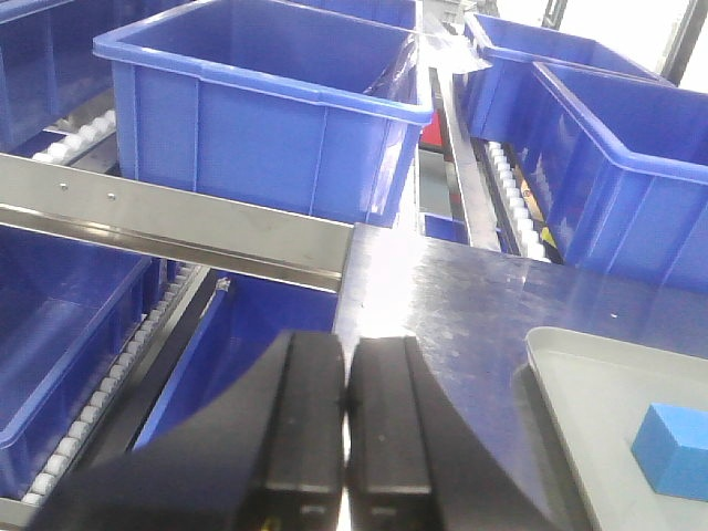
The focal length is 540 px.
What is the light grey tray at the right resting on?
The shiny metal surface
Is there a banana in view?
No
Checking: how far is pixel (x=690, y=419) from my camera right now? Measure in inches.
12.2
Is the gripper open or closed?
Closed
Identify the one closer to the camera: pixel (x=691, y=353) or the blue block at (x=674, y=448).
blue block at (x=674, y=448)
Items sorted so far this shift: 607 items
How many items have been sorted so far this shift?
607 items
